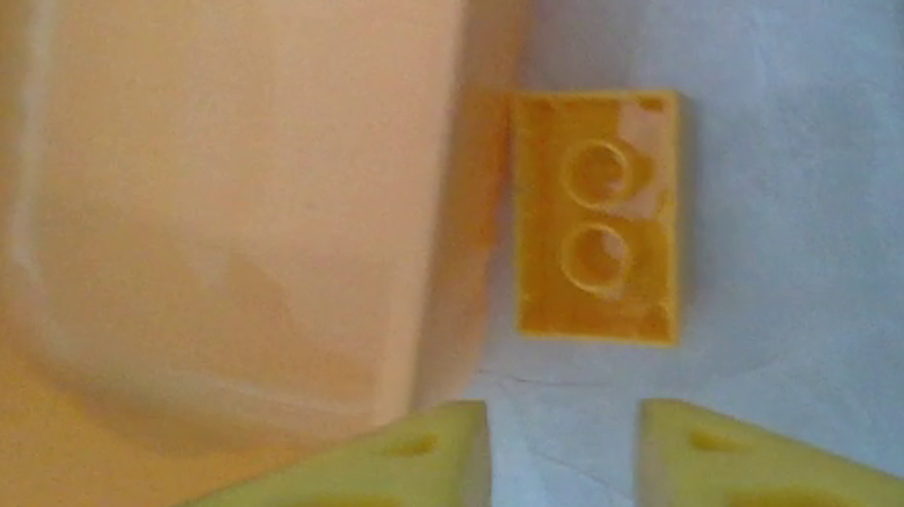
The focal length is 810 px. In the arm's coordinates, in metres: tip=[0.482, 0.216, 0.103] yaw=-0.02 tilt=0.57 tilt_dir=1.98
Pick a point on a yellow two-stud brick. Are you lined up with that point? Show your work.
Yellow two-stud brick: at (600, 214)
Going straight down, the gripper lands at: (654, 331)
Error right in the image ≈ -0.009 m
Error up in the image ≈ 0.024 m
Image right, in the arm's axes = (cos(yaw), sin(yaw)) = (cos(-0.02), sin(-0.02)) = (1.000, -0.020)
Image up, in the arm's axes = (-sin(yaw), cos(yaw)) = (0.020, 1.000)
Move = error right × image right + error up × image up = -0.009 × (1.000, -0.020) + 0.024 × (0.020, 1.000) = (-0.009, 0.024) m
New position = tip + move = (0.482, 0.216) + (-0.009, 0.024) = (0.473, 0.240) m
Distance to move = √((-0.009)² + 0.024²) = 0.026 m
Lined up (within 0.02 m)? 0.026 ≥ 0.02, so no
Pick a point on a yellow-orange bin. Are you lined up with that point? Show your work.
Yellow-orange bin: at (210, 54)
Going straight down, the gripper lands at: (654, 331)
Error right in the image ≈ -0.111 m
Error up in the image ≈ 0.063 m
Image right, in the arm's axes = (cos(yaw), sin(yaw)) = (cos(-0.02), sin(-0.02)) = (1.000, -0.020)
Image up, in the arm's axes = (-sin(yaw), cos(yaw)) = (0.020, 1.000)
Move = error right × image right + error up × image up = -0.111 × (1.000, -0.020) + 0.063 × (0.020, 1.000) = (-0.110, 0.065) m
New position = tip + move = (0.482, 0.216) + (-0.110, 0.065) = (0.372, 0.281) m
Distance to move = √((-0.110)² + 0.065²) = 0.128 m
Lined up (within 0.02 m)? 0.128 ≥ 0.02, so no
